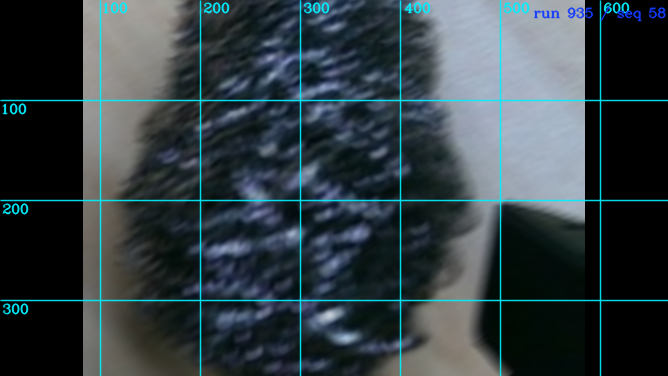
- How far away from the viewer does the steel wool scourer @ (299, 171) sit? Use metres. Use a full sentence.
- In this image, the depth of the steel wool scourer @ (299, 171) is roughly 0.080 m.
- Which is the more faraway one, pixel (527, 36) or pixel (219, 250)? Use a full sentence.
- Between pixel (527, 36) and pixel (219, 250), the greater distance from the camera belongs to pixel (527, 36).
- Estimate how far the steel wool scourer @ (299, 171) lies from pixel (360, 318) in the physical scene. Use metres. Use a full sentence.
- The distance from pixel (360, 318) to the steel wool scourer @ (299, 171) is 0.021 m.
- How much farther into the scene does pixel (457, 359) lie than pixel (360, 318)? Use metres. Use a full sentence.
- The distance from the camera to pixel (457, 359) exceeds that to pixel (360, 318) by 0.054 m.
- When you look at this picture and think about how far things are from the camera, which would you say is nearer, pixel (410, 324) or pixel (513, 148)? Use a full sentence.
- Pixel (410, 324) and pixel (513, 148) differ in depth, and the closer of them is pixel (410, 324).
